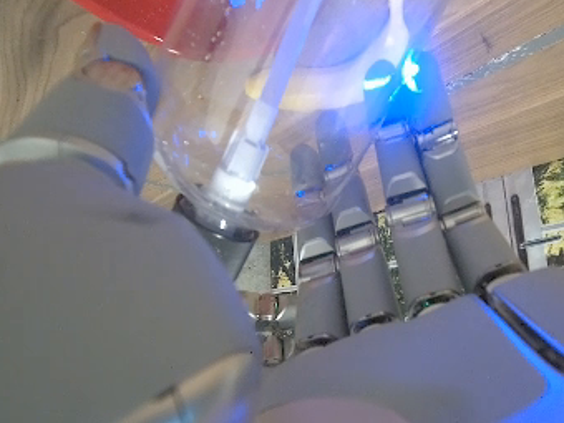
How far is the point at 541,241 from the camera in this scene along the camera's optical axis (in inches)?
18.98

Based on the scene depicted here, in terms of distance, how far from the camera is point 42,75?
42.7cm

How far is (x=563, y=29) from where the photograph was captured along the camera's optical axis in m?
0.282

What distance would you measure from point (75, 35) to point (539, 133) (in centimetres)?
50.6

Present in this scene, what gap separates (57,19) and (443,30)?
315 mm

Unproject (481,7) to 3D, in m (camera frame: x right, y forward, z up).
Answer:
(0.159, 0.278, 0.149)

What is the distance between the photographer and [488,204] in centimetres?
56.2

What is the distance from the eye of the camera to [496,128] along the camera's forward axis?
0.430m

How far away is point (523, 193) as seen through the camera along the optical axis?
519mm

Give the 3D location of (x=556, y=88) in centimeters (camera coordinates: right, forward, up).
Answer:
(29.0, 35.0, 12.1)

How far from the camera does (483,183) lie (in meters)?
0.576

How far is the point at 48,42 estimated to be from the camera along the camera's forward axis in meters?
0.382

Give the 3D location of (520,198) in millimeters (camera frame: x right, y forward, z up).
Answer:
(373, 521, 20)

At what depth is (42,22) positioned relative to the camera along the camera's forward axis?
36.0cm
